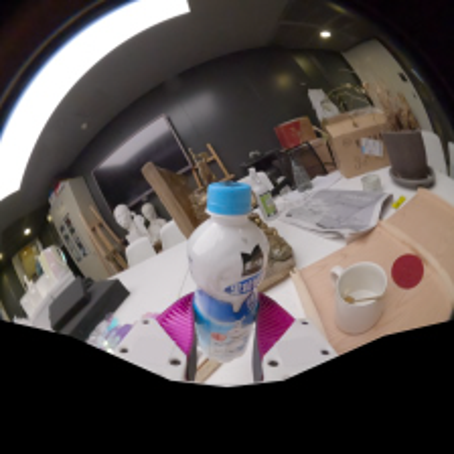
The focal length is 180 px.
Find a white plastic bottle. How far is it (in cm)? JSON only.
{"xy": [228, 264], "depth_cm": 8.9}
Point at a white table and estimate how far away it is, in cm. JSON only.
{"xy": [282, 298], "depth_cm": 33.8}
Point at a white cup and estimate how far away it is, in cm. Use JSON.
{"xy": [359, 294], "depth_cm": 22.1}
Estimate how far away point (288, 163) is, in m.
2.006
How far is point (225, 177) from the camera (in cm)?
227.5
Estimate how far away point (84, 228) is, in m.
2.159
